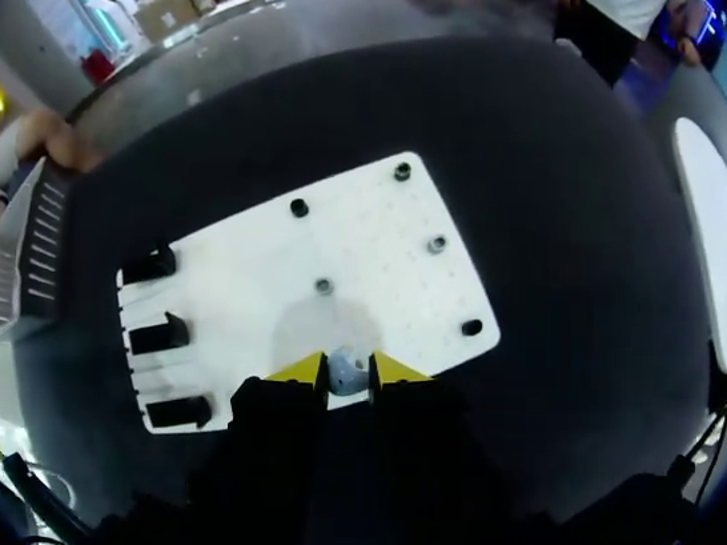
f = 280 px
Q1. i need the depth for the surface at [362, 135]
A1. around 8.5 inches

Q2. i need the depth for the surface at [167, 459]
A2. around 6.4 inches

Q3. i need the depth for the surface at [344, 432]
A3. around 6.5 inches

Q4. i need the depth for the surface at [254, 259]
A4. around 7.5 inches

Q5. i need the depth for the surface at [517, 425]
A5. around 6.2 inches

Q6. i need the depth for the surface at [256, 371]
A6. around 6.9 inches

